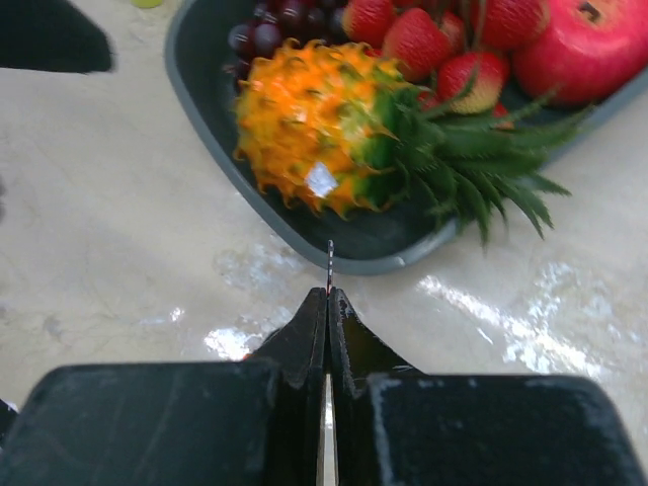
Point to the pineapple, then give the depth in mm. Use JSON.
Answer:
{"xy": [324, 141], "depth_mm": 204}

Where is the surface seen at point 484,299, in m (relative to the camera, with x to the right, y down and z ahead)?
(0.102, 0.033, 0.265)

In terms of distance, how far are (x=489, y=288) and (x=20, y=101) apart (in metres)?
0.454

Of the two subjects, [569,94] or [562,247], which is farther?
[562,247]

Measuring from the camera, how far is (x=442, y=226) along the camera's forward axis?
21.3 centimetres

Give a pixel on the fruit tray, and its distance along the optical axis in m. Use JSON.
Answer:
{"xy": [305, 243], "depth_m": 0.230}

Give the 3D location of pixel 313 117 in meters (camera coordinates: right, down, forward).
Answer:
(-0.009, -0.066, 0.202)

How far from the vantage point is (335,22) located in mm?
282

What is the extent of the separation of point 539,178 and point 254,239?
0.645ft

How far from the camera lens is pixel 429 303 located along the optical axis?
27.1 cm

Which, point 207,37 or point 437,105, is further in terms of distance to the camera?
point 207,37

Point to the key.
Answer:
(330,264)

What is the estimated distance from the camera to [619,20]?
0.213 m

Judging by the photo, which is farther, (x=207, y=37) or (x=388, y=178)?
(x=207, y=37)

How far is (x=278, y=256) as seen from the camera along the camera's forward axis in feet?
0.980

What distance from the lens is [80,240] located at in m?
0.336

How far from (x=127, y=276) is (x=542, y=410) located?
0.341 m

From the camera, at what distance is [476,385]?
33 mm

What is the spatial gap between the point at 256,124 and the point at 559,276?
21.3 cm

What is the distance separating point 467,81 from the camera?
22.1cm
